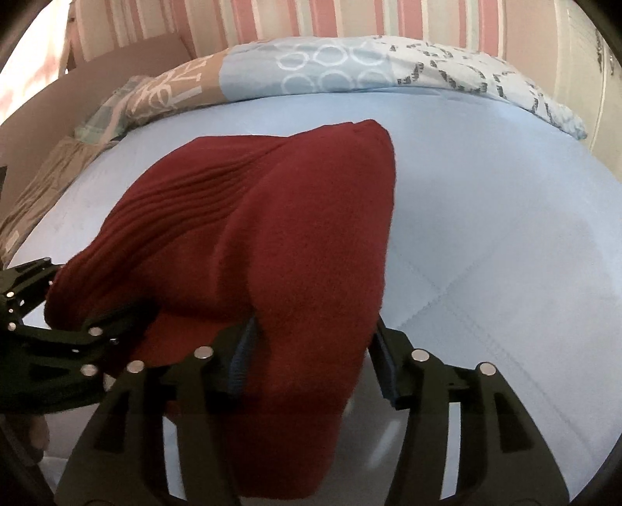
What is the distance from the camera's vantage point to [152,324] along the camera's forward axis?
117 mm

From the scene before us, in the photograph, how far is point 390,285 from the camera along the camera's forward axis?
0.535 ft

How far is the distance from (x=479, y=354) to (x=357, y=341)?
0.327ft

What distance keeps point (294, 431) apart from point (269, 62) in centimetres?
74.5

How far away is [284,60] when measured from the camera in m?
0.506

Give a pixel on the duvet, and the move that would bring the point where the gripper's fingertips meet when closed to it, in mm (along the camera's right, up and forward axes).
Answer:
(350, 66), offset (98, 500, 345)

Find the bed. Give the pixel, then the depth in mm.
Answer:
(505,233), 175 mm

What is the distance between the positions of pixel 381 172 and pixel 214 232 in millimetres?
109

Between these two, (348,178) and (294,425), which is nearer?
(294,425)

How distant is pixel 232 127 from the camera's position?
1.401 ft

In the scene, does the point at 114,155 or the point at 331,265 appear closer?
the point at 331,265

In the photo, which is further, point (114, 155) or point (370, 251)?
point (114, 155)

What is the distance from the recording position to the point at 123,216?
0.124 metres

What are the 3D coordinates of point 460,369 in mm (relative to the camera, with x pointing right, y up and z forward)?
(56, -45, 69)

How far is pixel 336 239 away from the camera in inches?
4.22

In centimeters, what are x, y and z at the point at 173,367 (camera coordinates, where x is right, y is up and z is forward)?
(-4.9, -4.2, 6.8)

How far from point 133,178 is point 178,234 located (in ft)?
1.256

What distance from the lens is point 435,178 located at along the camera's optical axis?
239mm

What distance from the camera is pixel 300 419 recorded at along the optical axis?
2.89 inches
